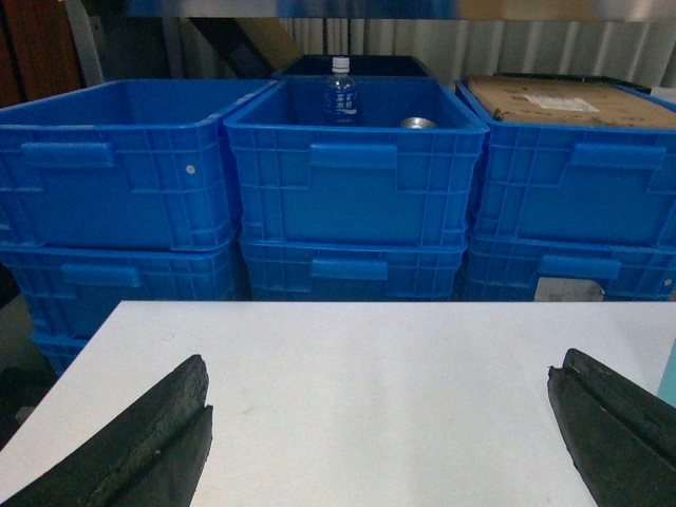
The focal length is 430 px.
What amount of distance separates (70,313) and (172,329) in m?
0.215

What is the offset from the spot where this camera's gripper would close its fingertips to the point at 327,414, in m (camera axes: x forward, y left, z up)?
(0.297, 0.026, -0.116)

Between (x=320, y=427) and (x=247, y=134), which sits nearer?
(x=320, y=427)

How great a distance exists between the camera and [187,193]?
50.3 centimetres

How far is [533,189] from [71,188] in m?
0.573

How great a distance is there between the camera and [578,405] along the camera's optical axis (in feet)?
0.308

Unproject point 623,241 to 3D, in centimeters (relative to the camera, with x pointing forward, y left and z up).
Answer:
(58.1, -37.9, 3.3)

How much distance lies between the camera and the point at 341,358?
0.462 metres

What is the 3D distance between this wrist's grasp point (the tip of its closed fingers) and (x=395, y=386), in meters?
0.345

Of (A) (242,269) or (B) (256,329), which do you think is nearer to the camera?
(B) (256,329)

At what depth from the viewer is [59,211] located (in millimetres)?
523

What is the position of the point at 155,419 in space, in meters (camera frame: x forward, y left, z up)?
(0.077, 0.034, -0.028)

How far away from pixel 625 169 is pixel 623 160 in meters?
0.025

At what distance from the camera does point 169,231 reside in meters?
0.524

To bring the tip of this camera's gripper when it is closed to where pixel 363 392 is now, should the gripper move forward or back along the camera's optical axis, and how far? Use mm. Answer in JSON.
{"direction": "forward", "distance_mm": 320}

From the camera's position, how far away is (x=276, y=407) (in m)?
0.404

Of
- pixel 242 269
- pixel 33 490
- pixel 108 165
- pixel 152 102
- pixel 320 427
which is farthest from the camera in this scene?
pixel 152 102

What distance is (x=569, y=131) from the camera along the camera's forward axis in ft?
1.681

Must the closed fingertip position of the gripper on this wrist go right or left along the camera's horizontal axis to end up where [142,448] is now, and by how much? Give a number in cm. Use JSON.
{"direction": "left", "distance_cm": 4.4}

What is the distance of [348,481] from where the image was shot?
34.0 cm

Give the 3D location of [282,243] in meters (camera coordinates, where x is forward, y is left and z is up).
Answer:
(0.571, 0.086, 0.029)

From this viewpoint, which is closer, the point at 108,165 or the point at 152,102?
the point at 108,165

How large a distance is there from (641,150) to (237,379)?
1.739ft

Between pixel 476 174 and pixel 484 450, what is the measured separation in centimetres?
36.0

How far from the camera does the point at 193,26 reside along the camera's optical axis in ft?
3.998

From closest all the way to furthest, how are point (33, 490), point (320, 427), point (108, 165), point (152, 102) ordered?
point (33, 490)
point (320, 427)
point (108, 165)
point (152, 102)

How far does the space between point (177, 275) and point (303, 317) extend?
17.5 cm
